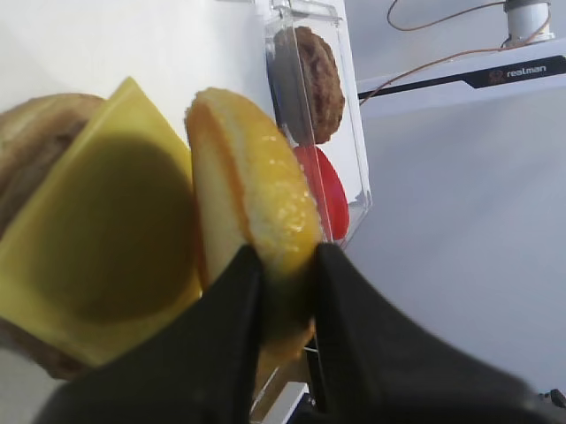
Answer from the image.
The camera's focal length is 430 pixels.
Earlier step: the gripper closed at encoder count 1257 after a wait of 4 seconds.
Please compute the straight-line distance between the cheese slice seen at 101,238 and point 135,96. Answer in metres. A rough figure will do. 0.05 m.
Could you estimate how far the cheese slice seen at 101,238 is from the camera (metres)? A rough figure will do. 0.14 m.
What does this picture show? A close-up from a robot's wrist shows a yellow-orange, bread-like item in front of a yellow square slice and a brown round item, with a clear container and a white robot arm behind.
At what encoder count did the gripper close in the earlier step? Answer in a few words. Encoder count 1257
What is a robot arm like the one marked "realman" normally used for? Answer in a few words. Moving and handling objects
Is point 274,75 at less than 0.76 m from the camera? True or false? True.
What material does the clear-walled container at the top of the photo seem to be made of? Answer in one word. Plastic
